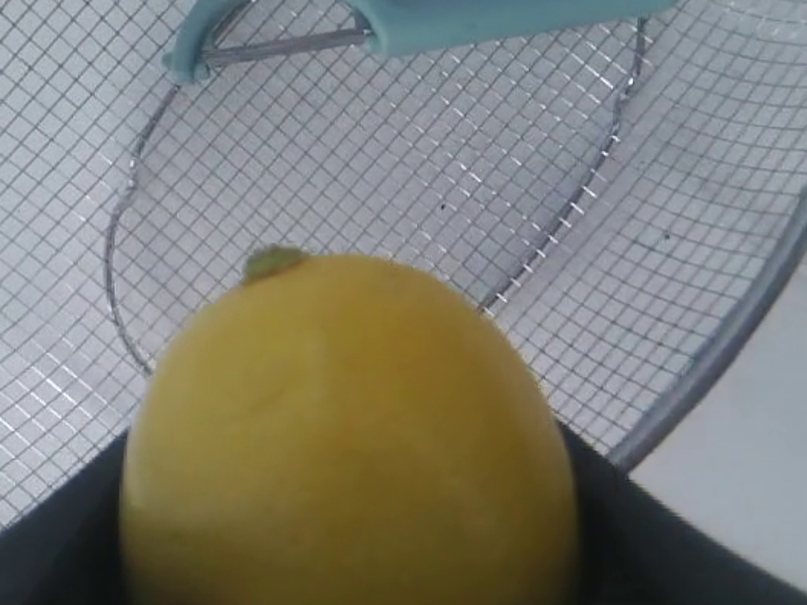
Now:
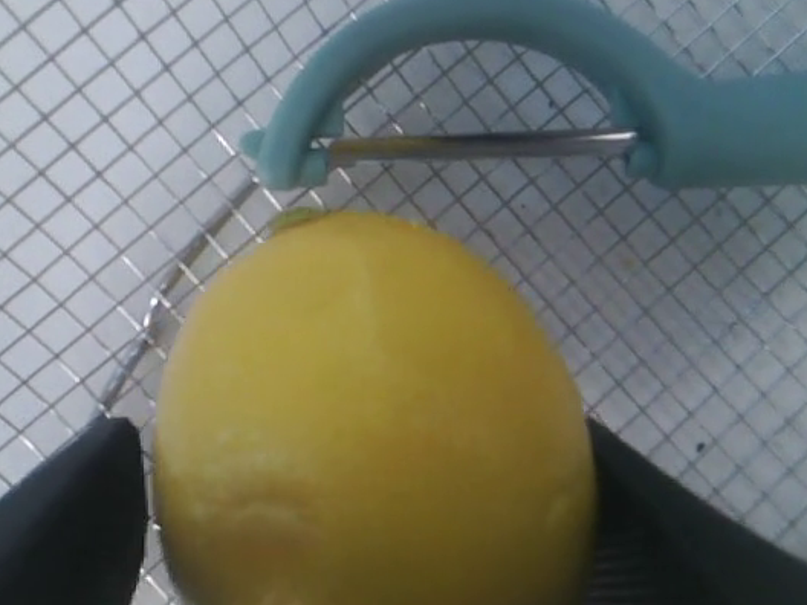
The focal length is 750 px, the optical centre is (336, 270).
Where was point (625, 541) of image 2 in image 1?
on the gripper
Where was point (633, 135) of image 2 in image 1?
[366, 31]
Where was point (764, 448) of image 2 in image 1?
[475, 201]
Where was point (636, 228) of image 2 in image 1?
[394, 90]
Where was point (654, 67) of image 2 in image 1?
out of view
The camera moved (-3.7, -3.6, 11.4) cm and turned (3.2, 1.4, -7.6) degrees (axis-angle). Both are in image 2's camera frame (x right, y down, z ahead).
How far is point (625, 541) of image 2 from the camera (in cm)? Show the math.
In image 1: it moves with the camera, so can't triangulate
Depth by eye ≈ 9.2 cm
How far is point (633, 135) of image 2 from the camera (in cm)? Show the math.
In image 1: (366, 31)
Lens distortion: small
Corrected for the turn = (366, 31) rotated by (-3.2, -1.4, 7.6) degrees = (375, 81)
Parallax in x = 375 - 633 = -258 px
Pixels from centre = 375 - 336 = 39 px
Depth = (focal length * move right - pixels from centre * move ahead) / parallax = (750 * (-3.7) - 39 * 11.4) / (-258) = (-2775 - 444.6) / (-258) = -3219.6 / (-258) = 12.5 cm
